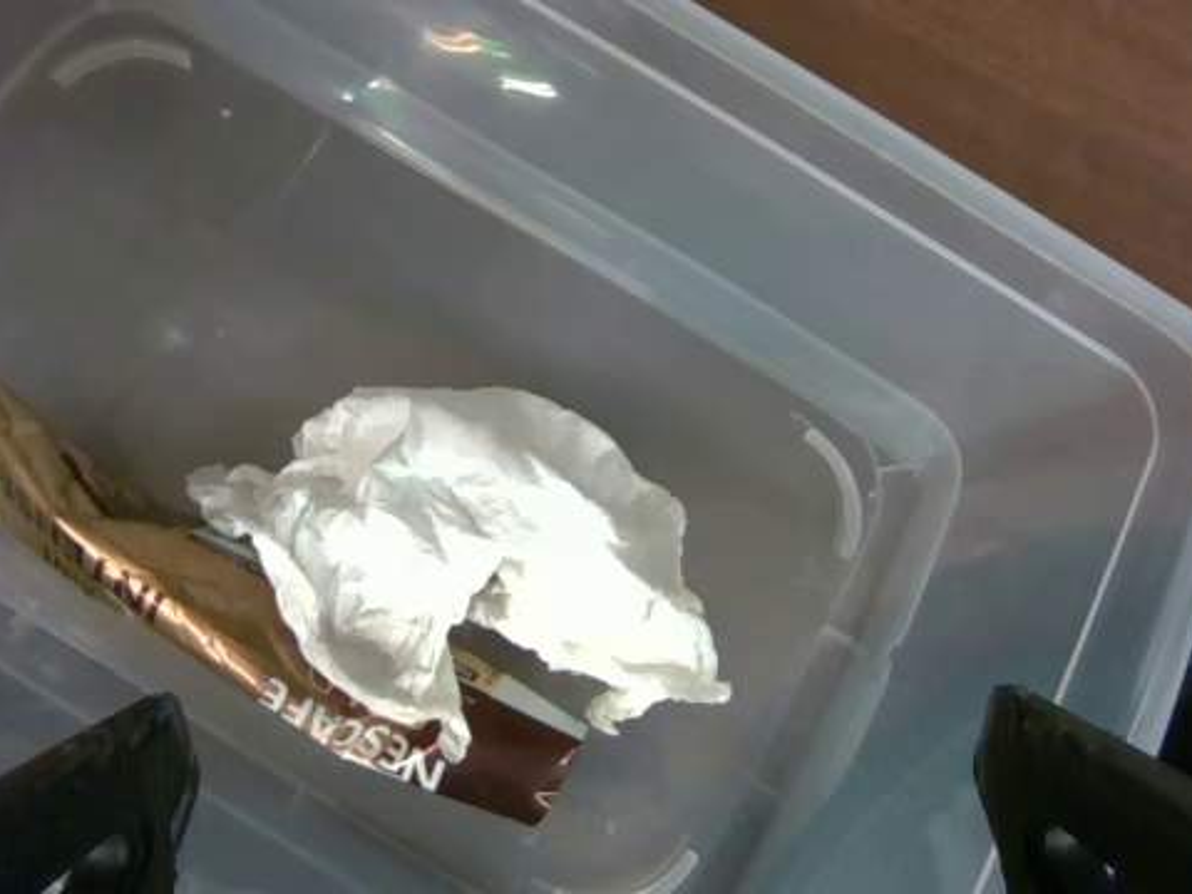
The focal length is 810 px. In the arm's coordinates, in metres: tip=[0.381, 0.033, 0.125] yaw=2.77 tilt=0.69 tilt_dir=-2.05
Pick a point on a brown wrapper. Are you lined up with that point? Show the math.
Brown wrapper: at (3, 473)
Where the gripper would land if it went straight down: (548, 682)
Error right in the picture ≈ -0.129 m
Error up in the picture ≈ 0.046 m
Picture right, in the arm's axes = (cos(yaw), sin(yaw)) = (cos(2.77), sin(2.77)) = (-0.932, 0.363)
Picture up, in the arm's axes = (-sin(yaw), cos(yaw)) = (-0.363, -0.932)
Move = error right × picture right + error up × picture up = -0.129 × (-0.932, 0.363) + 0.046 × (-0.363, -0.932) = (0.104, -0.090) m
New position = tip + move = (0.381, 0.033) + (0.104, -0.090) = (0.485, -0.057) m
Distance to move = √(0.104² + (-0.090)²) = 0.138 m
Lined up (within 0.02 m)? 0.138 ≥ 0.02, so no
